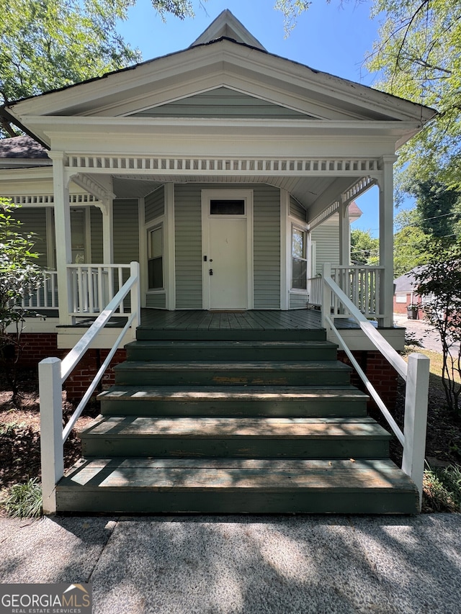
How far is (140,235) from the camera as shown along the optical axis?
6.72 metres

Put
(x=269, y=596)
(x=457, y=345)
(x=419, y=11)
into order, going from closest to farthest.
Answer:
(x=269, y=596), (x=419, y=11), (x=457, y=345)

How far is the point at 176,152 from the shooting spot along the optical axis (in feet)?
12.8

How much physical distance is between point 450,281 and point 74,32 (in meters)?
15.2

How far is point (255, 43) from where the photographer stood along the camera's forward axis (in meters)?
5.97

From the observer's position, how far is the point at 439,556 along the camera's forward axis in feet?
5.59

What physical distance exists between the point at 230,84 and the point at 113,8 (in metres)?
11.7

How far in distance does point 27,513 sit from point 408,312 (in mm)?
26245

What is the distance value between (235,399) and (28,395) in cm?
354

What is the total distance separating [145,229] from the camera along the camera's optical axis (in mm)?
6680

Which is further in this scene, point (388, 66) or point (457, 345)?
point (457, 345)

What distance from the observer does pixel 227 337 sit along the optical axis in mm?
3639

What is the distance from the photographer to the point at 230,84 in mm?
3867

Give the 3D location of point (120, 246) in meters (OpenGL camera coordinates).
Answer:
(-2.69, 1.48, -6.83)

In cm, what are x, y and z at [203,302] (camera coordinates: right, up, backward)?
(-60, 10, -618)

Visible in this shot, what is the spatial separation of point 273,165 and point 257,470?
3.78 m

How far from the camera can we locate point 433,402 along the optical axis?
4320 millimetres

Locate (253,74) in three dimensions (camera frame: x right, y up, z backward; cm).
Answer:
(31, 318, -381)

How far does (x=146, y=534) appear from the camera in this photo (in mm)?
1845

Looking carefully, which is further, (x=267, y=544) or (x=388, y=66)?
(x=388, y=66)

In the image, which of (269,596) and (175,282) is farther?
(175,282)

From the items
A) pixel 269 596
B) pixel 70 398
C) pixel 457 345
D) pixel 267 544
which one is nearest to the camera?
pixel 269 596

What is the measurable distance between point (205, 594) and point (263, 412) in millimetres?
1396
